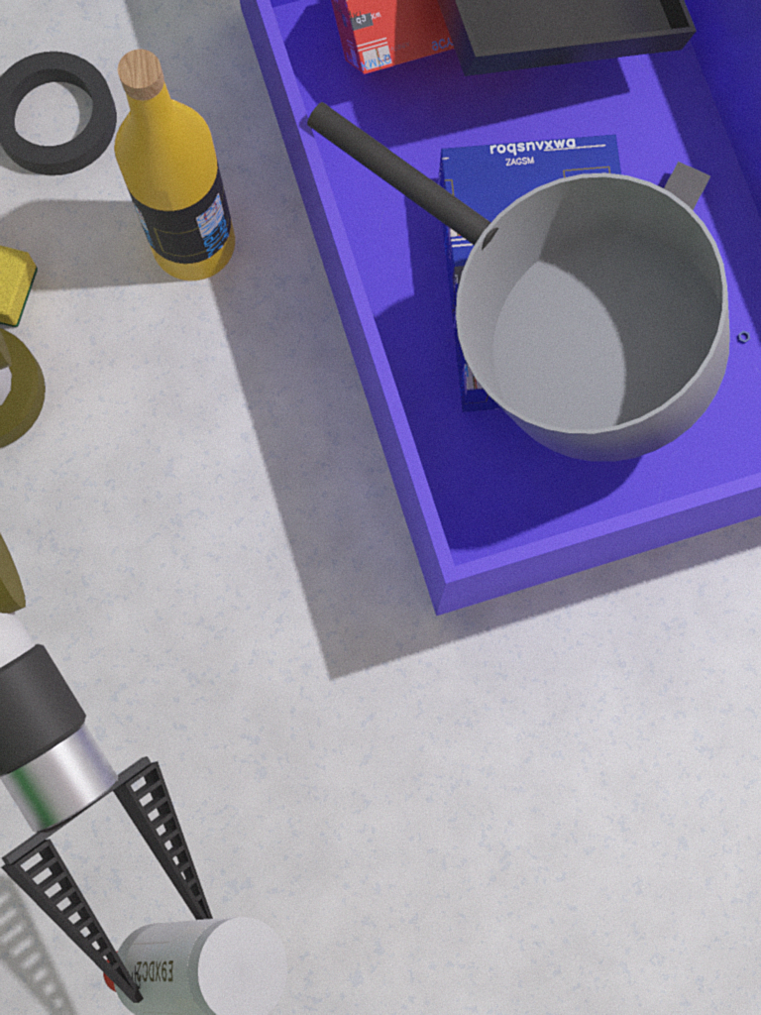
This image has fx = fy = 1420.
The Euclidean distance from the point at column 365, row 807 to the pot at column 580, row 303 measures forty-five centimetres.
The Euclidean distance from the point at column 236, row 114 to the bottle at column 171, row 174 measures twenty-five centimetres.
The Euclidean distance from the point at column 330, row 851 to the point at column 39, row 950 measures twenty-five centimetres.
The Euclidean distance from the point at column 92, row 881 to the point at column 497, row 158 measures seventy centimetres.
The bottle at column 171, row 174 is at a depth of one hundred eight centimetres.
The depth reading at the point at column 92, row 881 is one hundred sixteen centimetres.
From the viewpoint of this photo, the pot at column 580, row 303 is one hundred seventeen centimetres away.
